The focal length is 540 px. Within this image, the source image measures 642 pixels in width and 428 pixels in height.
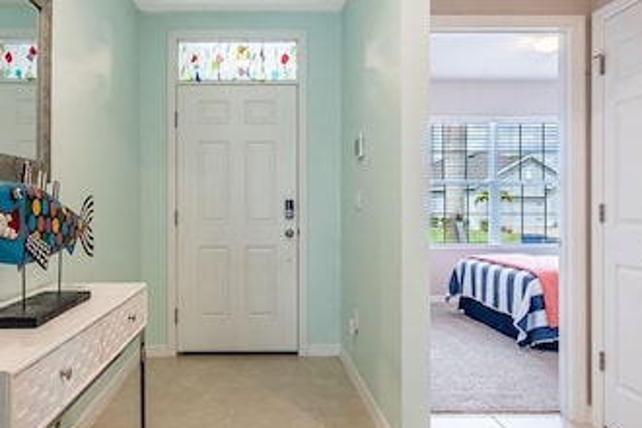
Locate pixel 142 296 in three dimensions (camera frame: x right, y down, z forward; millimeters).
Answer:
(-711, 327, 2070)

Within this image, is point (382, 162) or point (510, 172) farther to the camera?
point (510, 172)

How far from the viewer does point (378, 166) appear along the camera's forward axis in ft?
8.99

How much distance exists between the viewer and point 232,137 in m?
3.92

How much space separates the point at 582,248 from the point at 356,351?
135cm

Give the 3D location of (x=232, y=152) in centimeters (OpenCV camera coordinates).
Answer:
(-67, -45, 392)

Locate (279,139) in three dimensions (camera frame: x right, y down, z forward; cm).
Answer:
(-33, -55, 394)

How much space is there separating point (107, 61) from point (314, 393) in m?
2.25

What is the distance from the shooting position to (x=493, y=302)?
504 cm

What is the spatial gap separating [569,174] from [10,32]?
2.63 m

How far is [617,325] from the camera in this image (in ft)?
9.11

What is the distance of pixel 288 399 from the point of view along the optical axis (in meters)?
3.04

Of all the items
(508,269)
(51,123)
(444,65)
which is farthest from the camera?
(444,65)

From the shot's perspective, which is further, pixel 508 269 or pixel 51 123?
pixel 508 269

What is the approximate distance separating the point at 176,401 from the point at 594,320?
222 centimetres

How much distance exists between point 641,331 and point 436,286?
4077mm

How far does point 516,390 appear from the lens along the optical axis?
3437mm

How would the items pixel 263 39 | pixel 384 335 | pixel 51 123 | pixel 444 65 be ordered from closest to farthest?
1. pixel 51 123
2. pixel 384 335
3. pixel 263 39
4. pixel 444 65

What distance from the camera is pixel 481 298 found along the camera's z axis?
532 centimetres

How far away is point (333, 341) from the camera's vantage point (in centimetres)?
403

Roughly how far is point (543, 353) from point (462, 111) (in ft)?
11.2

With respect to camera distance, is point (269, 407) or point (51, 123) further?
point (269, 407)

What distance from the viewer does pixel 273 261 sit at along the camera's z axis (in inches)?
156
